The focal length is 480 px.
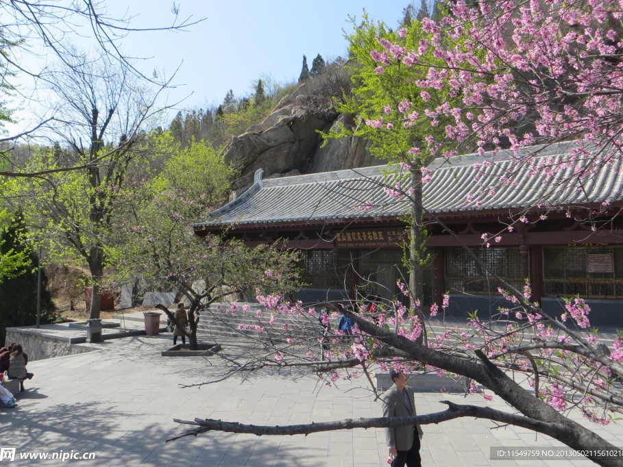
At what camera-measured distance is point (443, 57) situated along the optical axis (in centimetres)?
540

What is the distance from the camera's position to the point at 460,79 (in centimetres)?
547

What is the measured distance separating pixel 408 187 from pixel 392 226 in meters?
1.35

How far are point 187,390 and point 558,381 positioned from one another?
751 centimetres

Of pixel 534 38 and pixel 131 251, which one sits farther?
pixel 131 251

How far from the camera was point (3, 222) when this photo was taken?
12.8 metres

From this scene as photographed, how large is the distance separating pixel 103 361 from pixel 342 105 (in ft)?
28.1

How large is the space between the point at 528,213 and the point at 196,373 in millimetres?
8597

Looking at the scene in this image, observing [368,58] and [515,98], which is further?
[368,58]

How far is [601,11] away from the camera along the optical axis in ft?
15.4

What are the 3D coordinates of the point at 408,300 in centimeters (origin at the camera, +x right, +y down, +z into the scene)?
(294, 202, 1466)

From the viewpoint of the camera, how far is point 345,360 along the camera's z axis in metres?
2.36

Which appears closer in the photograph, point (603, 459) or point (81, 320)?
point (603, 459)

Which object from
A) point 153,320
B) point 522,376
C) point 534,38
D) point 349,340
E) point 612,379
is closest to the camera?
point 612,379

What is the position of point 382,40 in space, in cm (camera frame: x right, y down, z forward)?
(89, -241, 602)

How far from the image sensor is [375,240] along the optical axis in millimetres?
15609

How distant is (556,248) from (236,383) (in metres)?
9.58

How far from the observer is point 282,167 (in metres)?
32.0

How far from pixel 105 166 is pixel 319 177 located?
27.5 ft

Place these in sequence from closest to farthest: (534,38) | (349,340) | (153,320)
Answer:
(349,340)
(534,38)
(153,320)

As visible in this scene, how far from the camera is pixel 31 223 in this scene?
2075 centimetres

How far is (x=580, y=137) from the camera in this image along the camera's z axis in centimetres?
569

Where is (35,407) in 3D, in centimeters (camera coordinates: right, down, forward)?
(-471, 296, 811)
